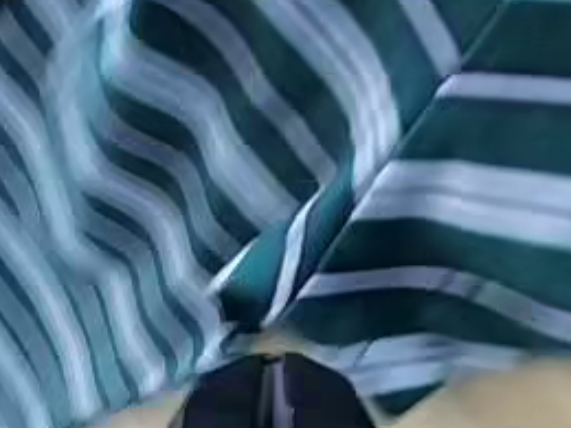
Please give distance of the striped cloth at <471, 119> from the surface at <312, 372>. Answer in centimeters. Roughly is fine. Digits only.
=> 7
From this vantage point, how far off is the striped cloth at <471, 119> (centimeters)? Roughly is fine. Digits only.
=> 13
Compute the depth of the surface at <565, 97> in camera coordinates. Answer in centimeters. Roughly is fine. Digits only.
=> 12
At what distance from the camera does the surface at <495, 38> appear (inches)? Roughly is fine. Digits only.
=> 5
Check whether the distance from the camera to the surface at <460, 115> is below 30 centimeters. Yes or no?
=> yes
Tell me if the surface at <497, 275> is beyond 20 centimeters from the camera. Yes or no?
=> no
